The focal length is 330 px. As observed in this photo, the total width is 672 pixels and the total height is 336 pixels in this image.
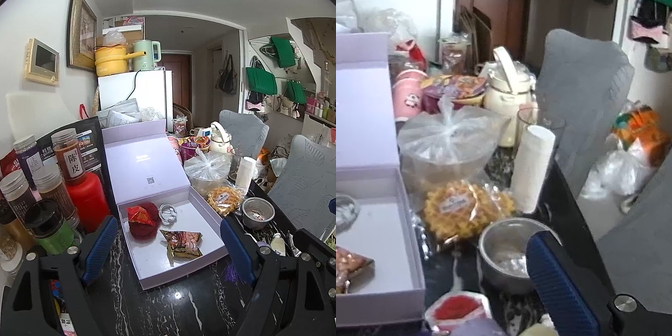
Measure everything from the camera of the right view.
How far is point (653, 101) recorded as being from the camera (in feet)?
6.95

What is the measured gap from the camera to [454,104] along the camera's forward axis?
1.937 feet

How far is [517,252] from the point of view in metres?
0.43

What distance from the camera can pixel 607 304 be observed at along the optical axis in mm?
85

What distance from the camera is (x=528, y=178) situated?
19.24 inches

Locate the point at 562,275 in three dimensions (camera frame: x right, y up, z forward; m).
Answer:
(0.019, -0.032, 0.097)

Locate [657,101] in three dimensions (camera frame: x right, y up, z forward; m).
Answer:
(1.091, 0.411, 2.113)

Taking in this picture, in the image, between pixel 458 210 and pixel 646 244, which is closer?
pixel 458 210

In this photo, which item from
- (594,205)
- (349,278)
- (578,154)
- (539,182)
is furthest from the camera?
(594,205)

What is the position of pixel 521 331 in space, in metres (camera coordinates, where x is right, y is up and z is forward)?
(0.030, -0.179, 0.343)

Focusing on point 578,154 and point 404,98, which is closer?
point 404,98

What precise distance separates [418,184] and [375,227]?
8.8cm

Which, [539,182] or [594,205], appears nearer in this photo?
[539,182]

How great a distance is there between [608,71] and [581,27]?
2.09 m

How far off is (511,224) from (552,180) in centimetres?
20.9

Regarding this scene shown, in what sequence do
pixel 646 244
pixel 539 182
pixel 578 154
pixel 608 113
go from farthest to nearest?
pixel 578 154 → pixel 608 113 → pixel 646 244 → pixel 539 182

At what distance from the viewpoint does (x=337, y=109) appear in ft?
1.54

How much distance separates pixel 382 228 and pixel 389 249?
3.8 centimetres

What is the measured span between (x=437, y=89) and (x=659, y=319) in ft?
1.97

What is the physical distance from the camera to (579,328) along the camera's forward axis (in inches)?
3.28

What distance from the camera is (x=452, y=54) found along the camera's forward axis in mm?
890

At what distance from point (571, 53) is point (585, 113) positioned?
0.26 m

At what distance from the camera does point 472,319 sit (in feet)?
1.02
